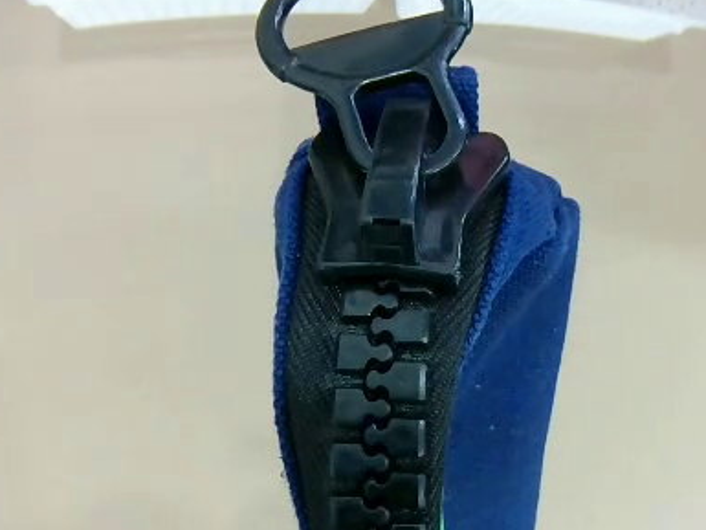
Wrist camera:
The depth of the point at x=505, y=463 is 137 millimeters.
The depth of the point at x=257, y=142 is 415 millimeters.
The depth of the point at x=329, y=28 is 423 millimeters.
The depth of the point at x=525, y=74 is 442 millimeters.
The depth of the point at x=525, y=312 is 135 millimeters.
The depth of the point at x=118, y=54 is 403 millimeters.
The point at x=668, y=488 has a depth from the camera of 454 millimeters.
